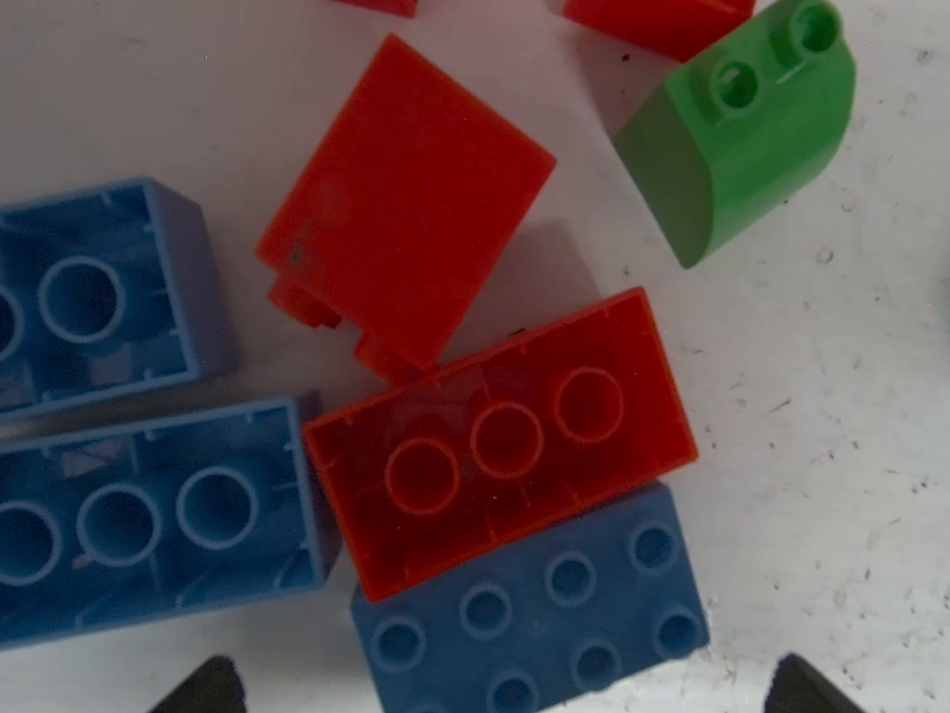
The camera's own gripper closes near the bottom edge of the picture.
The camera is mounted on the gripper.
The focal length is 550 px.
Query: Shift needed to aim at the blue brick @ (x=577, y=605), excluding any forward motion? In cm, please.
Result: right: 1.5 cm; up: 0.5 cm
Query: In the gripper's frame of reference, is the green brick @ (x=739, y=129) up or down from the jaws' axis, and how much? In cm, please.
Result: up: 8.0 cm
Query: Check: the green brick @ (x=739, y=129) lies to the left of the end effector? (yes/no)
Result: no
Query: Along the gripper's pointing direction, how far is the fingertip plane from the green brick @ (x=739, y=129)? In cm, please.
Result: approximately 3.8 cm
